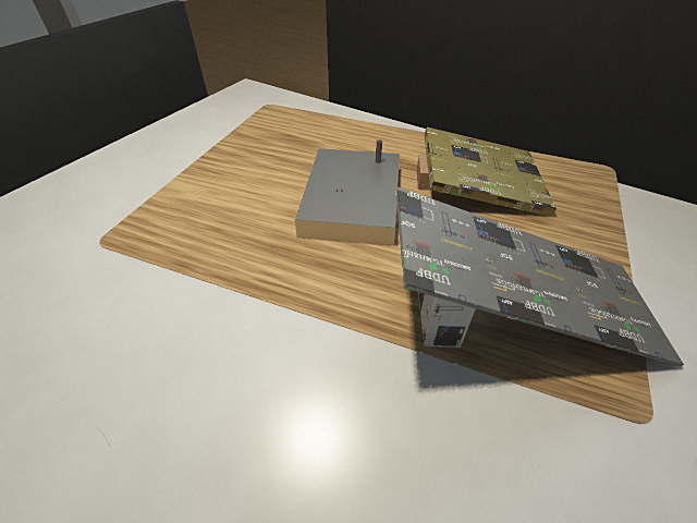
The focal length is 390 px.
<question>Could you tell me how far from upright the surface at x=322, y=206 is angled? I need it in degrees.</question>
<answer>90°</answer>
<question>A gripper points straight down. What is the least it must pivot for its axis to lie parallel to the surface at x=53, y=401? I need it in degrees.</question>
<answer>90°</answer>
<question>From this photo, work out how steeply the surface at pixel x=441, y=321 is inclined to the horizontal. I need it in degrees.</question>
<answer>90°</answer>
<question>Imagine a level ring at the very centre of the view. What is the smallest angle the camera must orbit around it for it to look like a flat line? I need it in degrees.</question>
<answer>46°</answer>
